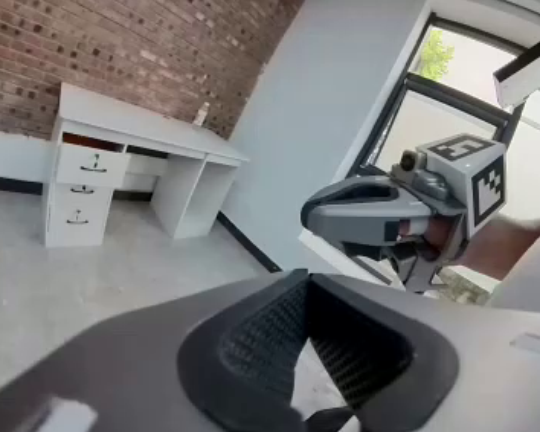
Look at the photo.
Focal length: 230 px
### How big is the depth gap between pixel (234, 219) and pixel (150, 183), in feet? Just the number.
1.2

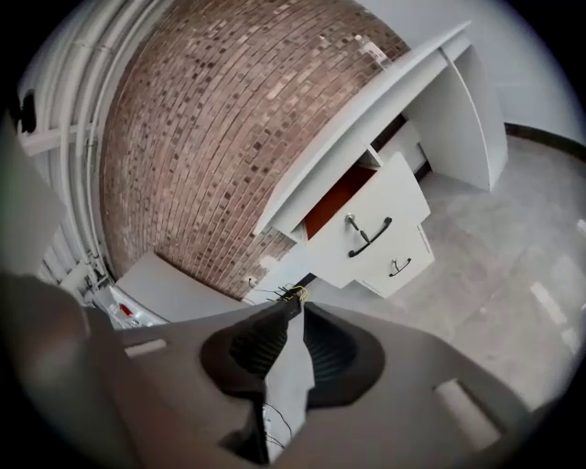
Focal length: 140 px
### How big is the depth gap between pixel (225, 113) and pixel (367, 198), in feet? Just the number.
1.3

